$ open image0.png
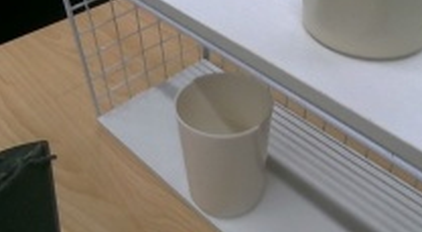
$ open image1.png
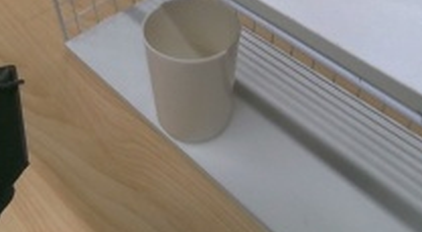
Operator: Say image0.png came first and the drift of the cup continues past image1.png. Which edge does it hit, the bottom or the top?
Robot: the top
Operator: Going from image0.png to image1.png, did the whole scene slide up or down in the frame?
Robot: up
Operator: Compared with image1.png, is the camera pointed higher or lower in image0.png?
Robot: higher
